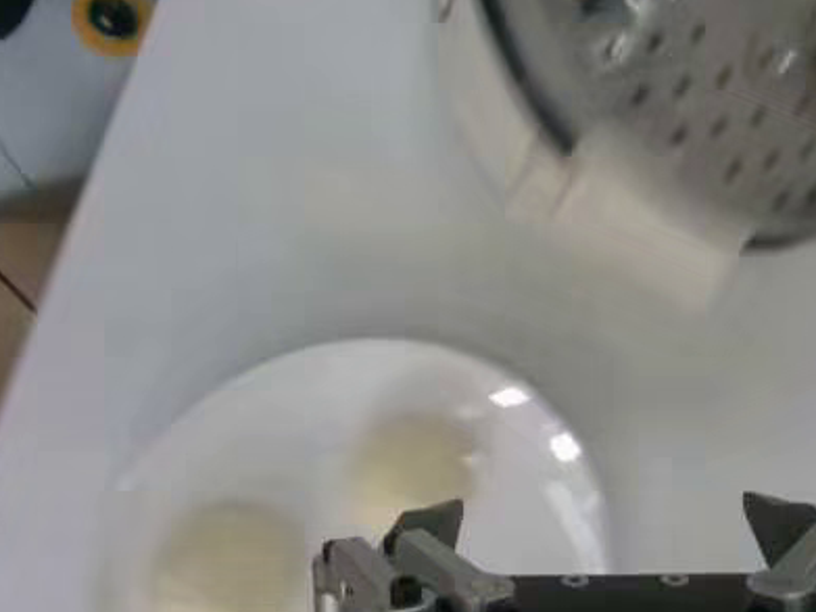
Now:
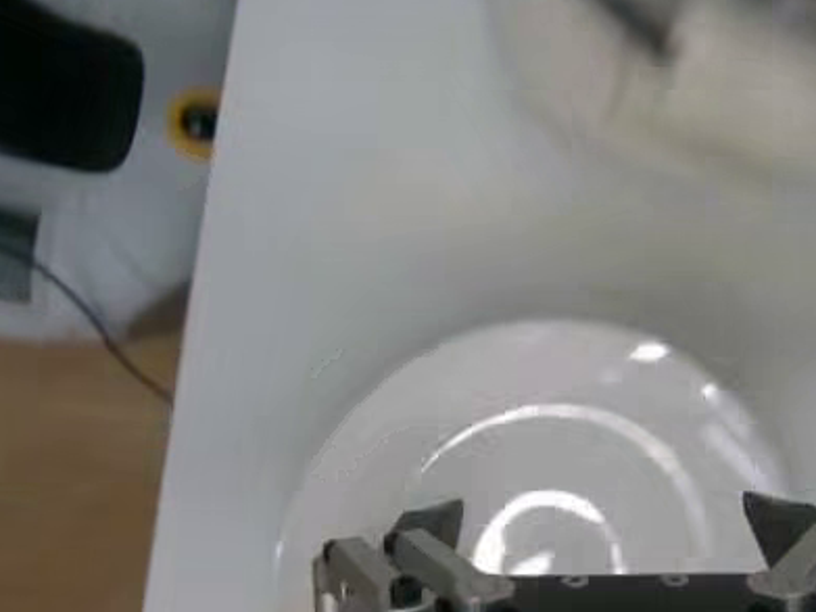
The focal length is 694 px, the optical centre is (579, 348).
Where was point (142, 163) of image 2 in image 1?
[36, 42]
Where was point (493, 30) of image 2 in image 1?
[433, 57]
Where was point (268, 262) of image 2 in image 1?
[158, 230]
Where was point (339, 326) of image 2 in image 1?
[219, 308]
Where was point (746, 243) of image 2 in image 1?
[623, 307]
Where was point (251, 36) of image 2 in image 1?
[186, 2]
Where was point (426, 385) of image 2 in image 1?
[295, 382]
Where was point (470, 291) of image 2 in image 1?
[357, 300]
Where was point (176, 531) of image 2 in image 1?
[5, 477]
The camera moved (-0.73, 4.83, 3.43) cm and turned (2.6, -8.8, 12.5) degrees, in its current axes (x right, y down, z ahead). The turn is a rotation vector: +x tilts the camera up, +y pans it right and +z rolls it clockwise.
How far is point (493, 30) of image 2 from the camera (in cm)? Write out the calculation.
In image 1: (433, 57)
Lens distortion: small
Corrected for the turn = (433, 57) rotated by (-2.6, 8.8, -12.5) degrees = (489, 125)
Shift in y = 125 - 30 = 95 px
Pixels from centre = 125 - 348 = -223 px
Depth = (focal length * move down - pixels from centre * move ahead) / shift = (694 * 4.83 - (-223) * 3.43) / 95 = (3352.02 - (-764.89)) / 95 = 4116.91 / 95 = 43.3 cm
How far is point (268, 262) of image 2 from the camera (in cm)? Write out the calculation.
In image 1: (158, 230)
Lens distortion: small
Corrected for the turn = (158, 230) rotated by (-2.6, 8.8, -12.5) degrees = (282, 345)
Shift in y = 345 - 262 = 83 px
Pixels from centre = 345 - 348 = -3 px
Depth = (focal length * move down - pixels from centre * move ahead) / shift = (694 * 4.83 - (-3) * 3.43) / 83 = (3352.02 - (-10.29)) / 83 = 3362.31 / 83 = 40.5 cm
